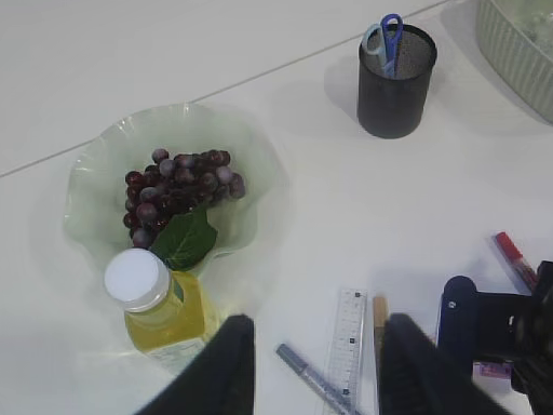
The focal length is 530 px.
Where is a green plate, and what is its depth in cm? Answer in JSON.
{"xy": [92, 176], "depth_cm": 59.0}
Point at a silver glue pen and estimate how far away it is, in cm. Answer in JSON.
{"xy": [323, 385], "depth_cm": 50.6}
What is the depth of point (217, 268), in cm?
57.6
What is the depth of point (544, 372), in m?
0.36
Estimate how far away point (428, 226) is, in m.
0.58
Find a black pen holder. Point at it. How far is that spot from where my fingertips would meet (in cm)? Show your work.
Where the fingertips would meet: pixel (317, 351), depth: about 12.0 cm
Black pen holder: pixel (395, 83), depth: about 55.4 cm
Ahead = object depth - fingertip depth = 55.4 - 12.0 = 43.4 cm
Right of the fingertips: about 8.9 cm
Down from the fingertips: about -16.5 cm
Straight-line distance = sqrt(ahead^2 + right^2 + down^2) = sqrt(43.4^2 + 8.9^2 + (-16.5)^2) = 47.3 cm
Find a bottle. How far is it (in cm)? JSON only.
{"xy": [157, 310], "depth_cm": 37.4}
